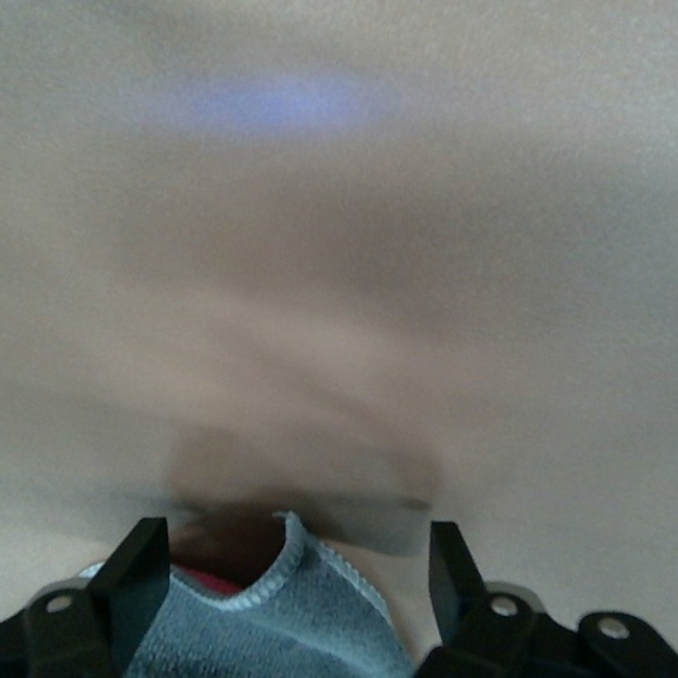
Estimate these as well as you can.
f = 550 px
Along the hand's own axes, what displacement gets it to the towel located at column 273, row 629? Measure in cm. A rough figure will do. Answer in JSON. Count right and up and forward as positive.
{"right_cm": -1, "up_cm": -2, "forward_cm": -1}

